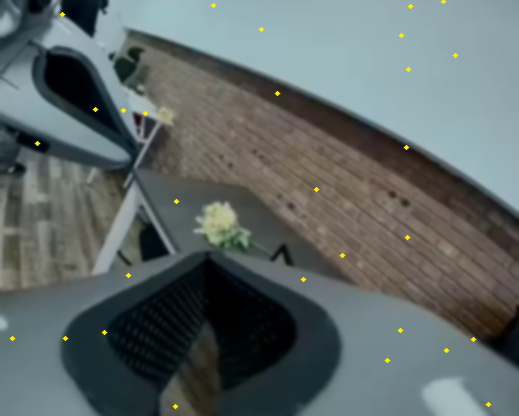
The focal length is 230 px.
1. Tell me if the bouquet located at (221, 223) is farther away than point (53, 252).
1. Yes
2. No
2. No
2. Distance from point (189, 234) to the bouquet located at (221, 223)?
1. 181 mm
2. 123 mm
2. 123 mm
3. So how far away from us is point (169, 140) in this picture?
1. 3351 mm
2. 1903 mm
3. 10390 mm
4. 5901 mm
2. 1903 mm
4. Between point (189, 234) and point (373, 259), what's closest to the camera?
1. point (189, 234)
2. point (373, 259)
1. point (189, 234)
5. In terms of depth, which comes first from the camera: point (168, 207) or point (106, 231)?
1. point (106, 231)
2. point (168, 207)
2. point (168, 207)
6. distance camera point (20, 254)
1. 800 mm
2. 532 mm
1. 800 mm
